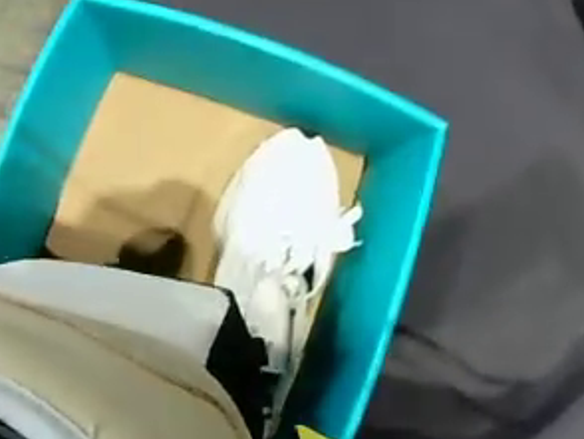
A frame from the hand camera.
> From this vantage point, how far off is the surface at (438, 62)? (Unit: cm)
It's roughly 48.6 centimeters from the lens.
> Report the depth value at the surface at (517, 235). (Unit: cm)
49.9 centimeters or so.
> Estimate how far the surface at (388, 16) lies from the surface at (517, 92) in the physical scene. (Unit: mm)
Roughly 215 millimeters in a straight line.
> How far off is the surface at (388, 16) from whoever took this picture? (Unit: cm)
Roughly 47.4 centimeters from the viewpoint.
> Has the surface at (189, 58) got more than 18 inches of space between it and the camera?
no
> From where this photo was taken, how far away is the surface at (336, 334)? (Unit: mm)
I'd say 353 millimeters.
